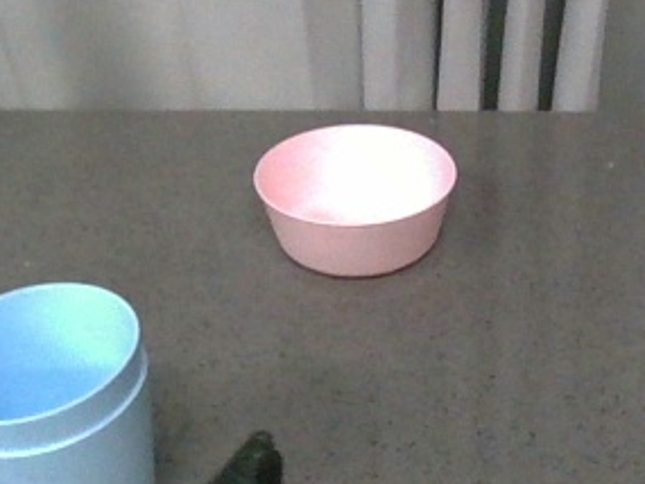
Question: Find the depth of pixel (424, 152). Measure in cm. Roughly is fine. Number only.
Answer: 57

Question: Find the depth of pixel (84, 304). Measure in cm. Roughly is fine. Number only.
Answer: 37

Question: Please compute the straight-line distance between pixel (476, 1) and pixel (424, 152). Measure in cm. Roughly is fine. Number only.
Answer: 16

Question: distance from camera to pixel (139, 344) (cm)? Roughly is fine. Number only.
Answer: 34

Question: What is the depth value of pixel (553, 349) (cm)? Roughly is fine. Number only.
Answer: 46

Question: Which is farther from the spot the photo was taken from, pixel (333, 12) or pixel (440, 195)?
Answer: pixel (333, 12)

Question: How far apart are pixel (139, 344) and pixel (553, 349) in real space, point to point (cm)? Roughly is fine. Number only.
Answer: 22

